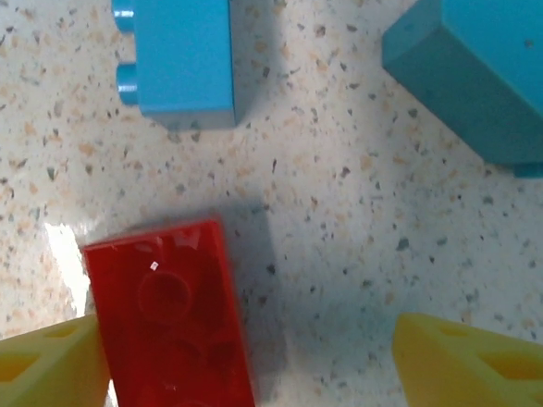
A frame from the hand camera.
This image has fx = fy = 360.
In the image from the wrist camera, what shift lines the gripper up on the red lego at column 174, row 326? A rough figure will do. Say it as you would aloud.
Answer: Two centimetres to the left, one centimetre up.
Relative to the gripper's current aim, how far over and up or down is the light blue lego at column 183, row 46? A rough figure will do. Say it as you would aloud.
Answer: One centimetre to the left, seven centimetres up.
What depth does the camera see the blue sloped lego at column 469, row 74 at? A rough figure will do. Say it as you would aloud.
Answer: Eight centimetres.
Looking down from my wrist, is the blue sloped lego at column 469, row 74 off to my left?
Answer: No.
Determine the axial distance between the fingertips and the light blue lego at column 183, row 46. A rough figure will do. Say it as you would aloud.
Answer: One centimetre.
